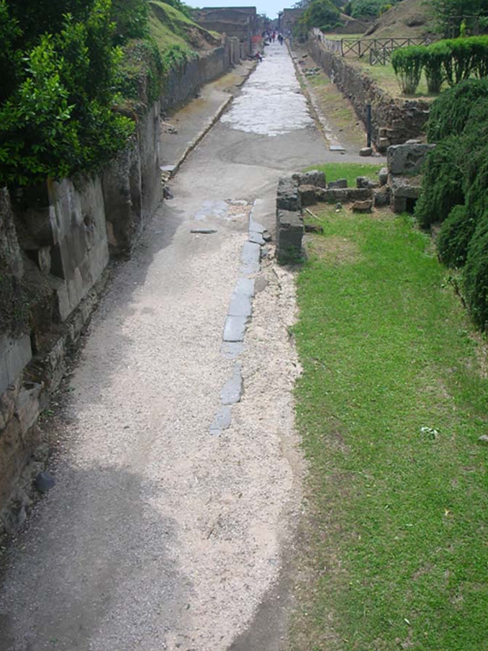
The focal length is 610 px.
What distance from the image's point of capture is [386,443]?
20.1ft

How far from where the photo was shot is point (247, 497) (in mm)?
5733

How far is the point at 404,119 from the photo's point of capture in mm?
17962

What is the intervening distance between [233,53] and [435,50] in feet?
92.5

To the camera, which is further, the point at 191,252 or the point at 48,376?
the point at 191,252

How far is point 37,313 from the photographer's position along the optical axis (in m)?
7.23

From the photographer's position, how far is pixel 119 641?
176 inches

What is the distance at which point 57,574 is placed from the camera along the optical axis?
5.04 meters

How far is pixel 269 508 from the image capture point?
5582mm

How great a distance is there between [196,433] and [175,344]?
2.03m

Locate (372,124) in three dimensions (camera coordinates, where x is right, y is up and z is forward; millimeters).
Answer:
(4308, 6745, 20258)

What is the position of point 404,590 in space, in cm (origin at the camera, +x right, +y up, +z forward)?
(122, -200, 463)

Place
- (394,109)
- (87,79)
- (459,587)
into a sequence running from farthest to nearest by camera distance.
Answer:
1. (394,109)
2. (87,79)
3. (459,587)

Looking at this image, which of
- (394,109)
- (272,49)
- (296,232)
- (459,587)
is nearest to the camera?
(459,587)

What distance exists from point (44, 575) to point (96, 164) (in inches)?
179

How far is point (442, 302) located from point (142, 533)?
557cm

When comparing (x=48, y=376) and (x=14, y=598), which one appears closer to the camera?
(x=14, y=598)

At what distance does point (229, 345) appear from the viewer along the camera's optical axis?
839 centimetres

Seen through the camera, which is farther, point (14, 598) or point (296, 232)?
point (296, 232)

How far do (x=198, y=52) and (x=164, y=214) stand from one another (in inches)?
834

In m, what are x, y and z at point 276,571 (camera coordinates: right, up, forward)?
(0.26, -1.98, 4.95)

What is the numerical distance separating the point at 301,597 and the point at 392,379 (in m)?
3.12

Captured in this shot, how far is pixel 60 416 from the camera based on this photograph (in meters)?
6.98
